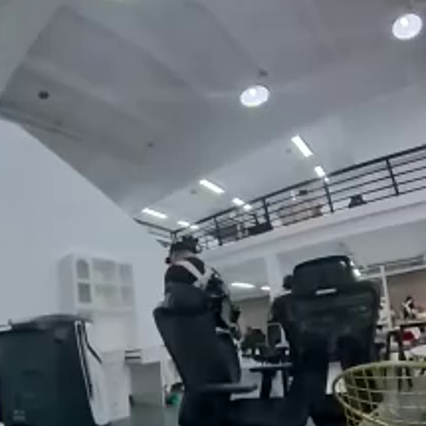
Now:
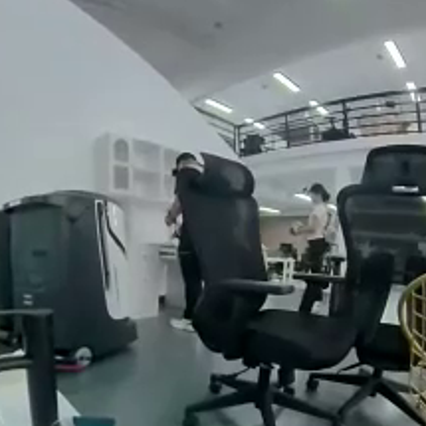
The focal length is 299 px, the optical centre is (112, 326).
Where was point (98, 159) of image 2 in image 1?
[62, 278]
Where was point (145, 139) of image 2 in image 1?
[102, 257]
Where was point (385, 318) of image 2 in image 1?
[328, 389]
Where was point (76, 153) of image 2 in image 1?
[43, 274]
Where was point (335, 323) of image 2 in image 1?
[291, 401]
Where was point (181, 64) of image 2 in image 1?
[120, 181]
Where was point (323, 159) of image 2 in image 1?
[252, 251]
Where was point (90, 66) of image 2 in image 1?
[51, 195]
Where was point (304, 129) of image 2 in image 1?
[232, 227]
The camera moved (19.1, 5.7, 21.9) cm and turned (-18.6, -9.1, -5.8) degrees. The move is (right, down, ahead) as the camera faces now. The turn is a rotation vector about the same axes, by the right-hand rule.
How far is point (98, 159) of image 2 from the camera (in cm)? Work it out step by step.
Match in image 1: (62, 278)
Lens distortion: too large to triangulate
Depth ≈ 258.3 cm
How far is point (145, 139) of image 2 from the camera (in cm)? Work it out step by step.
Match in image 1: (102, 257)
Lens distortion: too large to triangulate
Depth ≈ 276.7 cm
